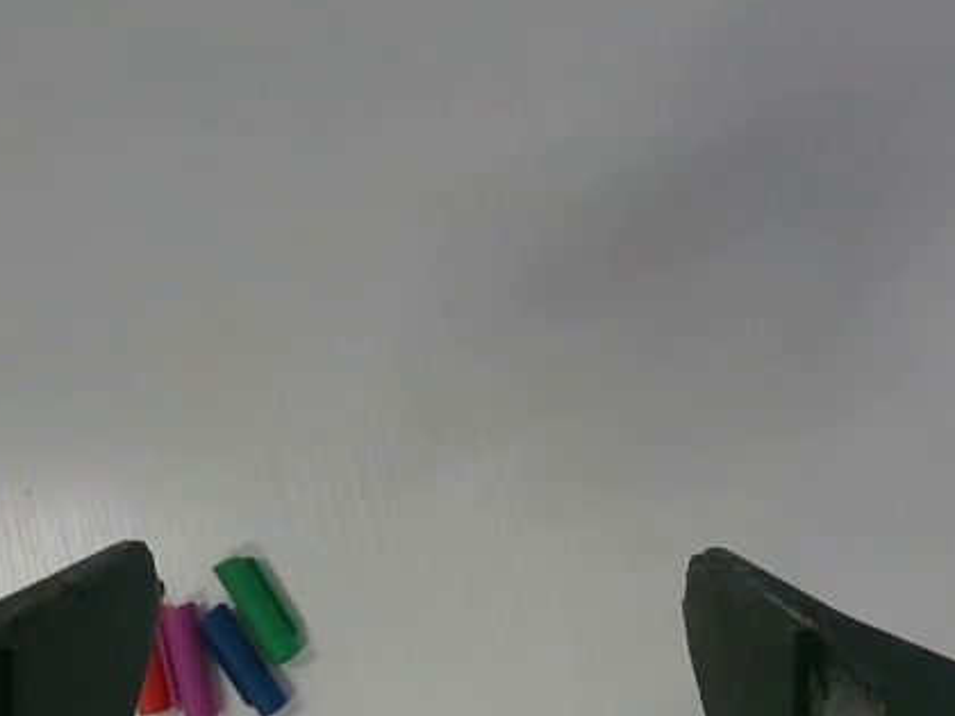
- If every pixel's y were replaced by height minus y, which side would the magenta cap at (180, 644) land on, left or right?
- Left
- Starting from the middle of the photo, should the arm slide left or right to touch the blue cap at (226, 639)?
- Left
